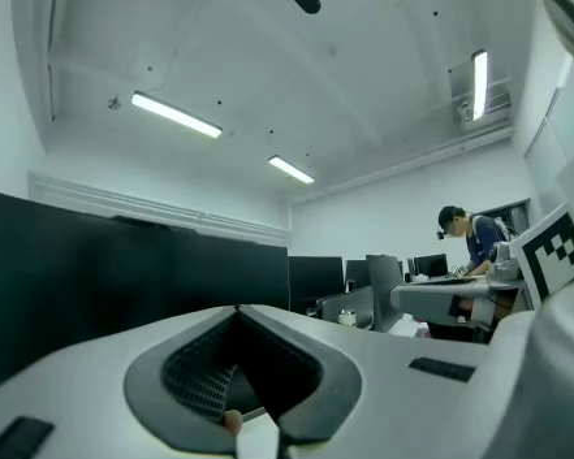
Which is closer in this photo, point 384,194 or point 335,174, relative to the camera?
point 384,194

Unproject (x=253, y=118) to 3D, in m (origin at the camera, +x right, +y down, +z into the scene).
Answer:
(-0.484, -1.761, 2.796)

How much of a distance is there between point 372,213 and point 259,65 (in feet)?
11.210

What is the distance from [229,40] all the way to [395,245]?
4.188m

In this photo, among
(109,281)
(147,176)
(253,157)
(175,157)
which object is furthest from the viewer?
(253,157)

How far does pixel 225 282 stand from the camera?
0.302 metres

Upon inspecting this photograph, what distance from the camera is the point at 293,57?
6.242 ft

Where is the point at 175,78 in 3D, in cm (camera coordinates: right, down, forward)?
(-136.4, -196.0, 181.8)

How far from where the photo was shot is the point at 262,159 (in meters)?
3.846

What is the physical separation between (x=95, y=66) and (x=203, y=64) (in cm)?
145.1

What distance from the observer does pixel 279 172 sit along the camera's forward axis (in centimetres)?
439.8

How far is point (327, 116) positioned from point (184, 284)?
3.391 m

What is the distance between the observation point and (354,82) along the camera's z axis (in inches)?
91.68

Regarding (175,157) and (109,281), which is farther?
(175,157)

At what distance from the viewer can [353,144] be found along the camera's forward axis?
3704 mm

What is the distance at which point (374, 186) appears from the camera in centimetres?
415.0

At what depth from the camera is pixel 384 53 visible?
6.272 feet

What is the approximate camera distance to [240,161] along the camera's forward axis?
3806mm

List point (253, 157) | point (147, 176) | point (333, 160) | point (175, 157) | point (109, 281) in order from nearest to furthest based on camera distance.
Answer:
point (109, 281), point (147, 176), point (175, 157), point (253, 157), point (333, 160)

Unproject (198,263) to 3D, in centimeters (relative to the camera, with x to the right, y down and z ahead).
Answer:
(-13.0, 5.3, 27.3)

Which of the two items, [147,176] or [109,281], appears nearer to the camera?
[109,281]

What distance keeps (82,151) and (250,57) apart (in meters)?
2.853

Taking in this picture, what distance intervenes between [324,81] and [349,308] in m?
2.722
